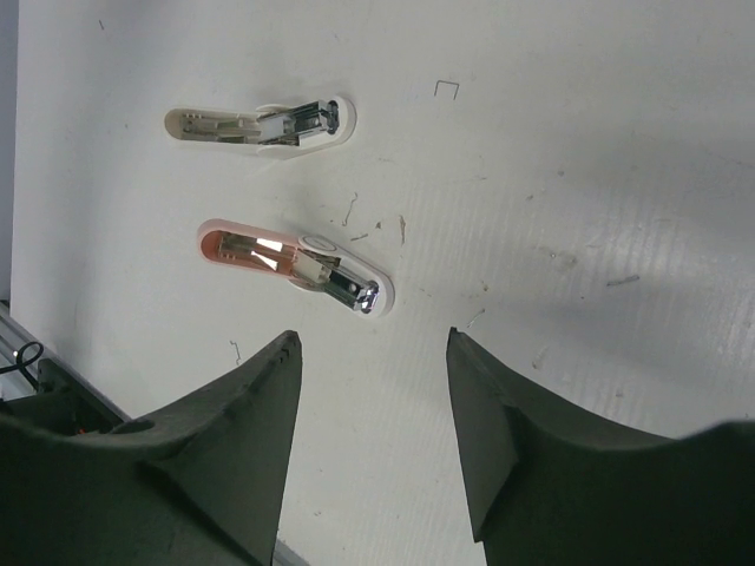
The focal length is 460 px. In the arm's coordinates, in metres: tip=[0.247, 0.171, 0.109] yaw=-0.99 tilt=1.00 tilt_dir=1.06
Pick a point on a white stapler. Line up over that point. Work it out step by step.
White stapler: at (266, 123)
Going straight down, the gripper lands at: (488, 316)
Error right in the image: about -0.135 m
Error up in the image: about 0.113 m
Image right, in the arm's axes = (cos(yaw), sin(yaw)) = (cos(-0.99), sin(-0.99)) = (0.549, -0.836)
Image up, in the arm's axes = (-sin(yaw), cos(yaw)) = (0.836, 0.549)
Move = error right * image right + error up * image up = -0.135 * (0.549, -0.836) + 0.113 * (0.836, 0.549) = (0.020, 0.175) m
New position = tip + move = (0.247, 0.171) + (0.020, 0.175) = (0.267, 0.346) m
Length of the move = sqrt(0.020^2 + 0.175^2) = 0.176 m
Lined up before the move (within 0.02 m)? 0.176 >= 0.02, so no
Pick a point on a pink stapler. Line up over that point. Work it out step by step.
Pink stapler: at (296, 262)
Going straight down, the gripper lands at: (488, 316)
Error right in the image: about -0.109 m
Error up in the image: about 0.026 m
Image right, in the arm's axes = (cos(yaw), sin(yaw)) = (cos(-0.99), sin(-0.99)) = (0.549, -0.836)
Image up, in the arm's axes = (-sin(yaw), cos(yaw)) = (0.836, 0.549)
Move = error right * image right + error up * image up = -0.109 * (0.549, -0.836) + 0.026 * (0.836, 0.549) = (-0.038, 0.105) m
New position = tip + move = (0.247, 0.171) + (-0.038, 0.105) = (0.209, 0.276) m
Length of the move = sqrt((-0.038)^2 + 0.105^2) = 0.112 m
Lined up before the move (within 0.02 m)? 0.112 >= 0.02, so no
